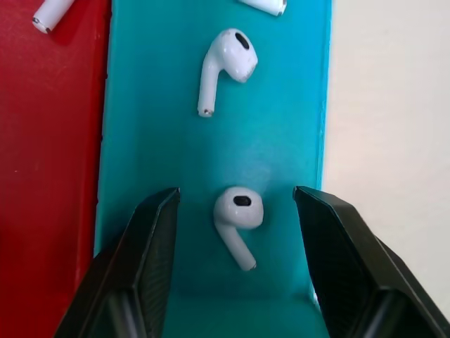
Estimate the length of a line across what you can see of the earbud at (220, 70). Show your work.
Physical size ≈ 2.6 cm
Edge pixels: (199, 95), (248, 39)
Size in pixels = √((248 − 199)² + (95 − 39)²) = 74 px
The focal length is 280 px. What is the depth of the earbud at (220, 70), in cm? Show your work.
Distance from the camera = focal length × physical size ÷ size in pixels = 280 × 2.6 ÷ 74 = 9.8 cm
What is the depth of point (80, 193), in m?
0.084
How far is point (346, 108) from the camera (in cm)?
12.1
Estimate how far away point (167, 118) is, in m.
0.100
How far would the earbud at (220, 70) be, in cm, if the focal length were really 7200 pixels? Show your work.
Distance from the camera = focal length × physical size ÷ size in pixels = 7200 × 2.6 ÷ 74 = 253.0 cm
